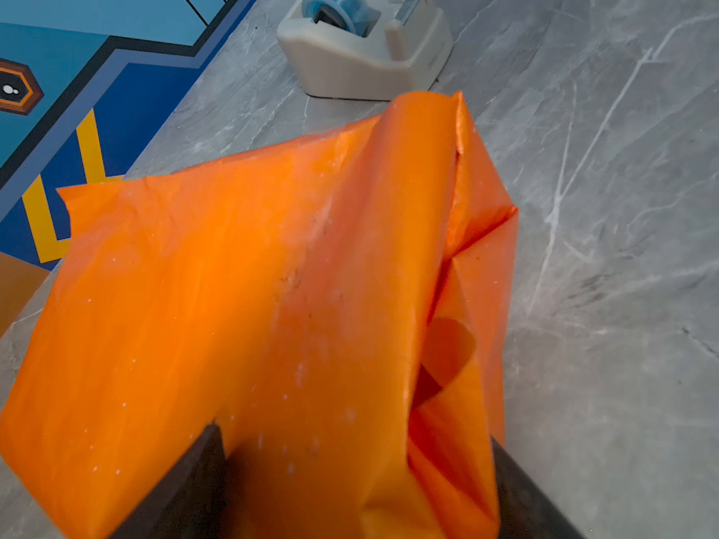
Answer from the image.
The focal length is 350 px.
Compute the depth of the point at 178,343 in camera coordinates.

4.9 inches.

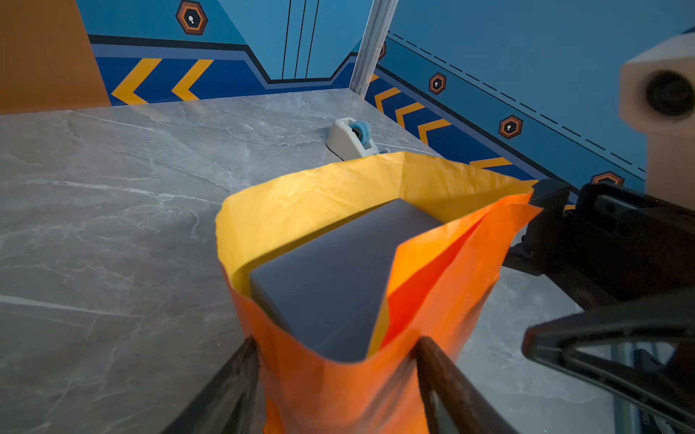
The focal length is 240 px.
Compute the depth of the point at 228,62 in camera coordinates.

18.3 inches.

